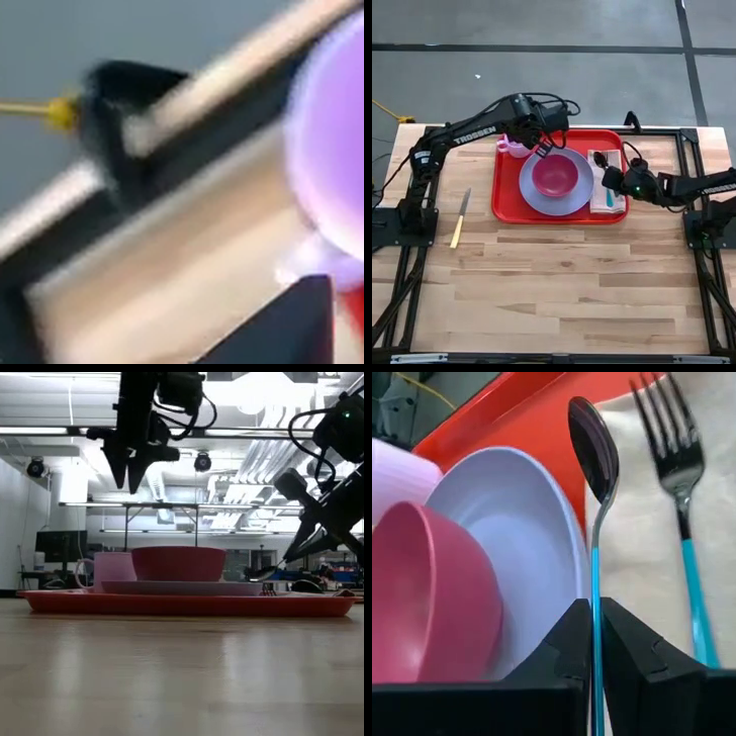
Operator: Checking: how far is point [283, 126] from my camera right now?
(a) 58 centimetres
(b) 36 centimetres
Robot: (b) 36 centimetres
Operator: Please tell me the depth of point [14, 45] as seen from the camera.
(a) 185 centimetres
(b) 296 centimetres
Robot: (a) 185 centimetres
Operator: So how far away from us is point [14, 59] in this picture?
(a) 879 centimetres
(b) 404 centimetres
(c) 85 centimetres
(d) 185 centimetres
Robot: (d) 185 centimetres
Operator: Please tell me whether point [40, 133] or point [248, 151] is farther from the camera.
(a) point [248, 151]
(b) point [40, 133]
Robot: (b) point [40, 133]
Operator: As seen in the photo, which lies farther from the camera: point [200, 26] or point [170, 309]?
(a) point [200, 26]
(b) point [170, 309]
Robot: (a) point [200, 26]
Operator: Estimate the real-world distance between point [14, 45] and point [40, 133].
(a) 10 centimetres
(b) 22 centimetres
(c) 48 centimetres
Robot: (b) 22 centimetres
